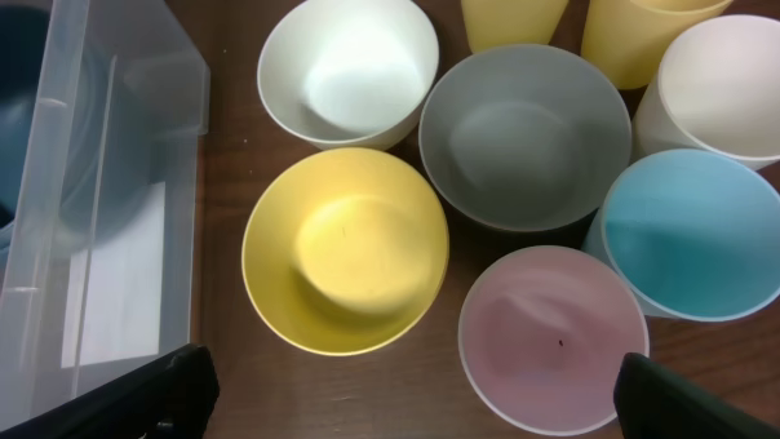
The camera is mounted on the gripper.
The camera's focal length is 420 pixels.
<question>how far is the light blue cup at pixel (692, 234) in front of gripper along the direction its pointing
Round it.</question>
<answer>The light blue cup at pixel (692, 234): 5 in.</answer>
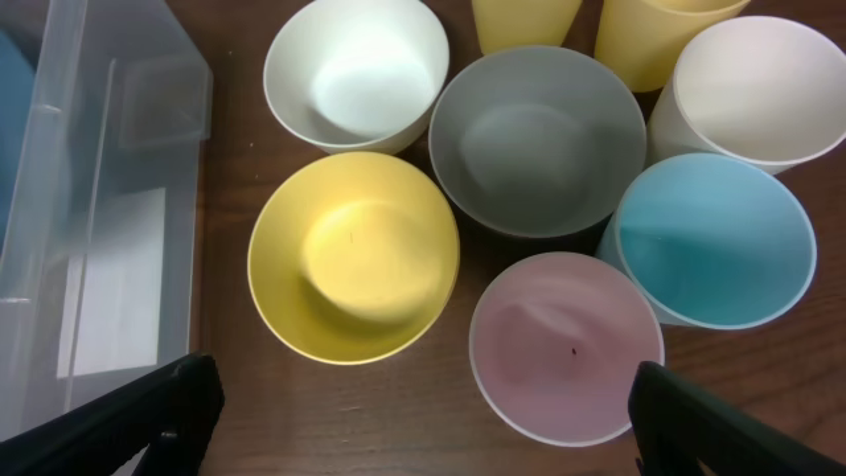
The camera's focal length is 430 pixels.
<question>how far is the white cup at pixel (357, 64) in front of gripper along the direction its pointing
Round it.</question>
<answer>The white cup at pixel (357, 64): 11 in.</answer>
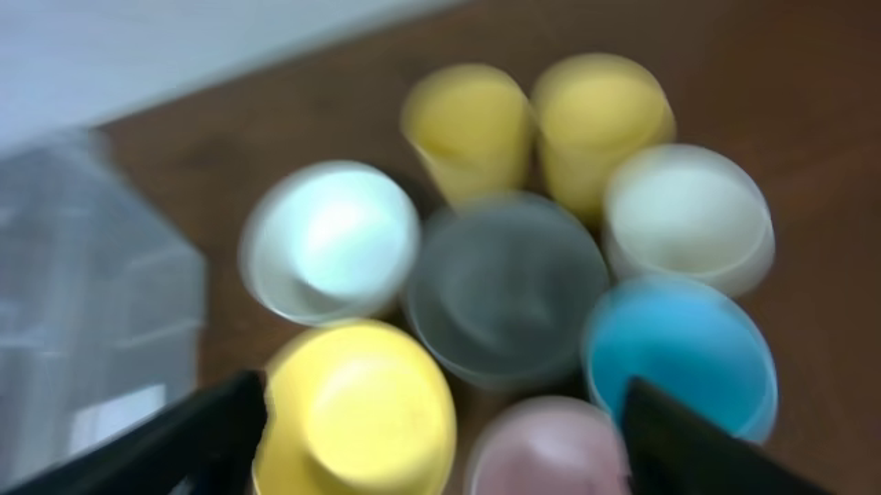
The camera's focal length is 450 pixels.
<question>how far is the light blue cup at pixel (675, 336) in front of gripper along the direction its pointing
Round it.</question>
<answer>The light blue cup at pixel (675, 336): 5 in.</answer>
